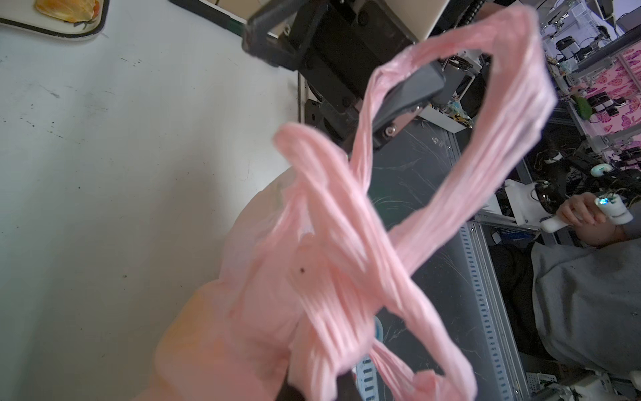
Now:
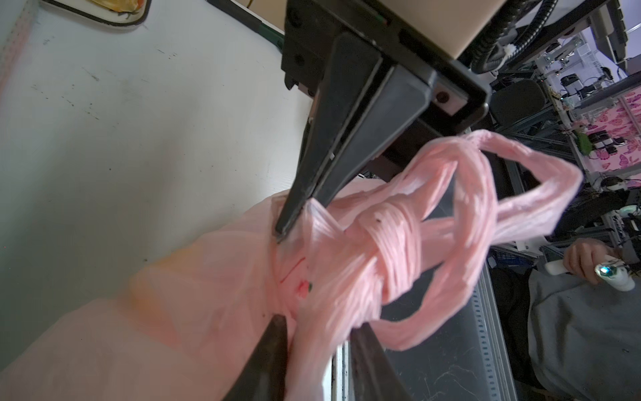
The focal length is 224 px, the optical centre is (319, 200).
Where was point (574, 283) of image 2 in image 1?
[577, 254]
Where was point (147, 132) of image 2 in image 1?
[116, 145]
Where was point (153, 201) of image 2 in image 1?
[128, 215]
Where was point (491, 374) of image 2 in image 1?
[496, 351]
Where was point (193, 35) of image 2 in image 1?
[158, 39]
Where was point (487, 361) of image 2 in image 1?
[491, 339]
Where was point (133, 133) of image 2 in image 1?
[101, 147]
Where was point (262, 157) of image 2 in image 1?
[240, 158]
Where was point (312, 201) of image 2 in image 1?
moved
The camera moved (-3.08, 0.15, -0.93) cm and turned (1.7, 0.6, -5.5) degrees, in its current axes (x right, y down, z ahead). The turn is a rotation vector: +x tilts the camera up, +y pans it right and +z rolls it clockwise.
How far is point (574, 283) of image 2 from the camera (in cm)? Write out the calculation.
Match in image 1: (577, 254)
Lens distortion: small
Corrected for the turn = (577, 254) rotated by (-1.7, -0.6, 5.5) degrees = (567, 285)
Parallax in x = 567 − 574 = -7 px, too small to triangulate
Depth by eye ≈ 72.4 cm
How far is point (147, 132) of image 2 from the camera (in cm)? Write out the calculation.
Match in image 1: (116, 145)
Lens distortion: small
Corrected for the turn = (116, 145) rotated by (-1.7, -0.6, 5.5) degrees = (119, 132)
Parallax in x = 119 − 147 = -28 px
Pixels from centre = 119 − 319 = -200 px
Depth = (focal length × move right − pixels from centre × move ahead) / parallax = (224 × (-3.08) − (-200) × (-0.93)) / (-28) = (-689.92 − 186) / (-28) = -875.92 / (-28) = 31.3 cm
